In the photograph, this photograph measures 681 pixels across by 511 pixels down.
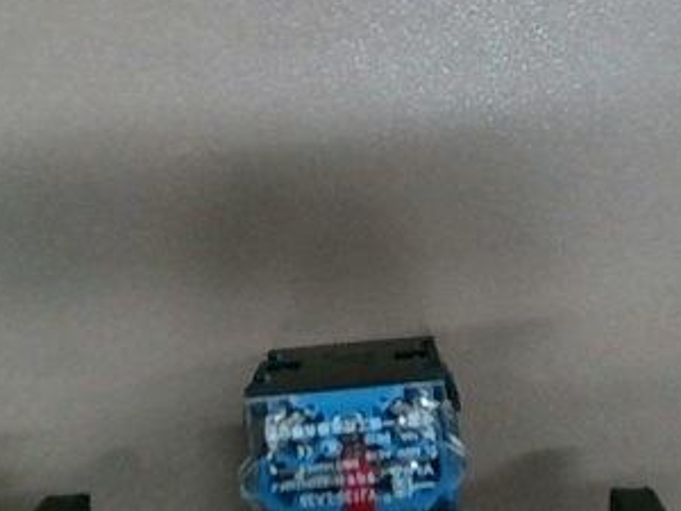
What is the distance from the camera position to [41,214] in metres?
0.169

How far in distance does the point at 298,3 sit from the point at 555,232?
64 millimetres

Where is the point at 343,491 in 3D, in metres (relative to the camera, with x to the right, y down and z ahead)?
(0.001, 0.039, 0.149)

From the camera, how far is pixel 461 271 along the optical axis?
166 millimetres

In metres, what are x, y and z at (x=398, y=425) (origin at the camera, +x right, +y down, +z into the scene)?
(0.010, 0.028, 0.148)

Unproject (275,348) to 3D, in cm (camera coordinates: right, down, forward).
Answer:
(-1.2, 1.7, 17.1)

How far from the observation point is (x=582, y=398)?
0.169 meters

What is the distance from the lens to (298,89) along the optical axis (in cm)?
16.2

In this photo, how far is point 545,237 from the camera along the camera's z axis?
0.539 ft

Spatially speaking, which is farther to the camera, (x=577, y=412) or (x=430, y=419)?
(x=577, y=412)

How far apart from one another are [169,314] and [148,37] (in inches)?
2.04

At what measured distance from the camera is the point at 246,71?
0.532 ft

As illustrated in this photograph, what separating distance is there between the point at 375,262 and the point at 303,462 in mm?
40

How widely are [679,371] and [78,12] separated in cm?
13.2

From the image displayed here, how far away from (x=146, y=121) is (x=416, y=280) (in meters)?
0.058

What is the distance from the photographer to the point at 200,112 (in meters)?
0.164

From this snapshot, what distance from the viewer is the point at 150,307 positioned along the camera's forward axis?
17.1cm

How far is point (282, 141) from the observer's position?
164 mm
